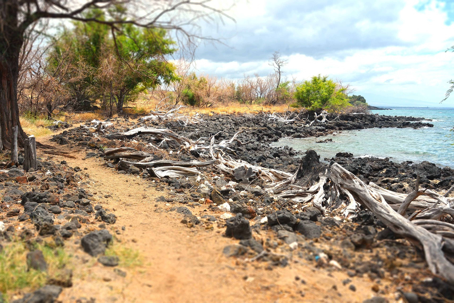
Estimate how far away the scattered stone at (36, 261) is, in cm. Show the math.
Edge pixels: (37, 249), (37, 269)
Real size ~ 19.5 cm
Size in pixels = 269 - 249 = 20 px
Focal length ~ 290 px
Distance = focal length * real size / size in pixels = 290 * 19.5 / 20 = 282.8 cm
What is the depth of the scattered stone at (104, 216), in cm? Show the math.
Edge pixels: (95, 213), (116, 220)
Real size ~ 33.1 cm
Size in pixels = sqrt((116 - 95)**2 + (220 - 213)**2) = 22 px
Distance = focal length * real size / size in pixels = 290 * 33.1 / 22 = 436.3 cm
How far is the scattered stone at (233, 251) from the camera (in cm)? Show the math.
Edge pixels: (222, 252), (247, 248)
Real size ~ 29.8 cm
Size in pixels = sqrt((247 - 222)**2 + (252 - 248)**2) = 25 px
Distance = focal length * real size / size in pixels = 290 * 29.8 / 25 = 345.7 cm
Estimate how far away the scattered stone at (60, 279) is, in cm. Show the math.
Edge pixels: (46, 282), (72, 282)
Real size ~ 23.9 cm
Size in pixels = 72 - 46 = 26 px
Distance = focal length * real size / size in pixels = 290 * 23.9 / 26 = 266.6 cm
